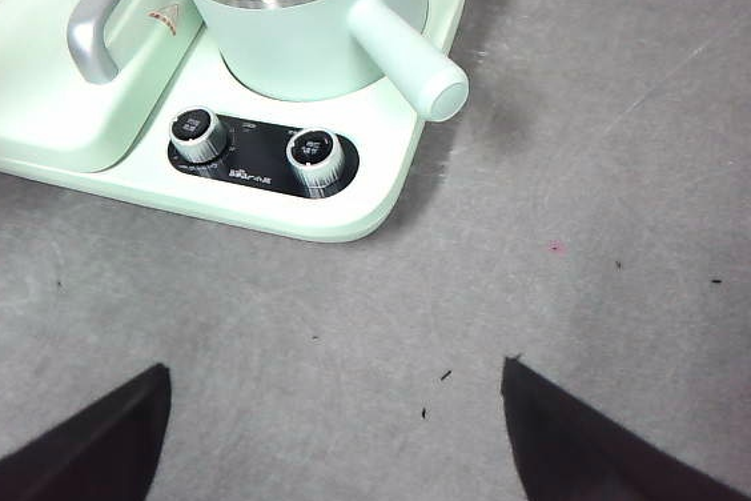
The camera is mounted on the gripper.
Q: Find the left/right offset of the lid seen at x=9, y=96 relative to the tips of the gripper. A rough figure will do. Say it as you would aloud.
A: Twenty-three centimetres to the left
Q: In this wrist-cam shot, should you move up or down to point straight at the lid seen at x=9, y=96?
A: Up
